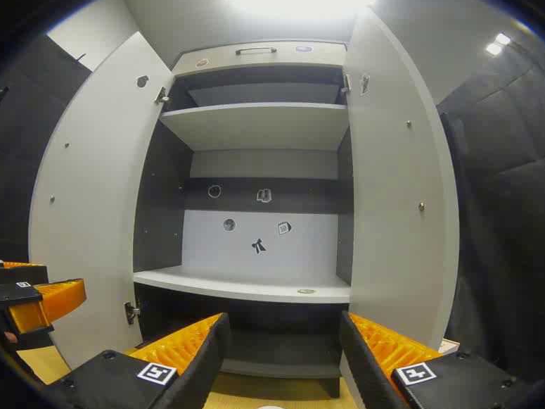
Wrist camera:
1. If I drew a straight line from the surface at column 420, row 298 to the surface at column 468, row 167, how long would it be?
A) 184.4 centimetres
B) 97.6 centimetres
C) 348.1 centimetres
B
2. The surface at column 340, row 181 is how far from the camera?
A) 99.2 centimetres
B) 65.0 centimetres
B
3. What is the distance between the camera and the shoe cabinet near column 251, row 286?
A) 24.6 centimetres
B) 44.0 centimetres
B
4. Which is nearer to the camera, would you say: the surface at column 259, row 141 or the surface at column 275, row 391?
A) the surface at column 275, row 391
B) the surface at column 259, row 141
A
